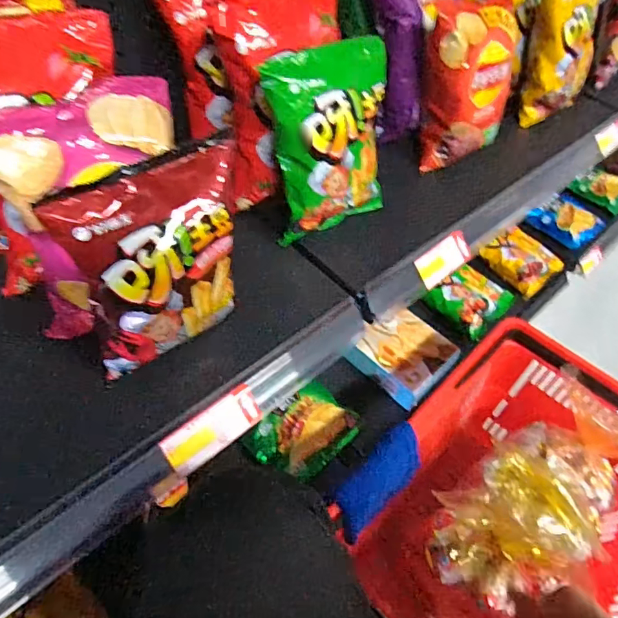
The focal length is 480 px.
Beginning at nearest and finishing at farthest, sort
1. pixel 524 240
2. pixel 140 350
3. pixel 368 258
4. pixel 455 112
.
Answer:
pixel 140 350 → pixel 455 112 → pixel 368 258 → pixel 524 240

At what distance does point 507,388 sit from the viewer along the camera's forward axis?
2.574ft

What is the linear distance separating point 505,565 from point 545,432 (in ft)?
0.74

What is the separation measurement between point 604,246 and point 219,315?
3.414 feet

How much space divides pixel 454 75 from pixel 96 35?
16.30 inches

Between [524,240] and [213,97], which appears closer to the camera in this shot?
[213,97]

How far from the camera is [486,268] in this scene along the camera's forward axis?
3.343 feet

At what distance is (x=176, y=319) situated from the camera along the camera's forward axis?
1.344 feet

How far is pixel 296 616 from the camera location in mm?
646

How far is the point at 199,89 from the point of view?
564 mm

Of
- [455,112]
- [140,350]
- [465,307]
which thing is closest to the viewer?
[140,350]

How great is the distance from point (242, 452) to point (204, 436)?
1.029 feet

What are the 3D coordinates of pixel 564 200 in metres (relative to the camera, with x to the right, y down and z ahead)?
(0.600, -0.256, 1.136)

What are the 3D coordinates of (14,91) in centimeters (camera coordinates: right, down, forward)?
(-24.9, -18.4, 40.8)

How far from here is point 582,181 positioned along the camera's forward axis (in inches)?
48.07

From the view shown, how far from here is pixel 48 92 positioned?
16.50 inches

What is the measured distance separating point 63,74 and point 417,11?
17.34 inches

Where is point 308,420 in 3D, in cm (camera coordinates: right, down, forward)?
(-0.1, 17.2, 74.3)

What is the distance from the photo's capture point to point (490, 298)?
919 millimetres

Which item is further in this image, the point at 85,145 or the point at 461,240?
the point at 461,240

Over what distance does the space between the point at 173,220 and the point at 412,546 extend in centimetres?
62.8

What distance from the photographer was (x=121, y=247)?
341 mm

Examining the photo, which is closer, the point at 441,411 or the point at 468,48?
the point at 468,48
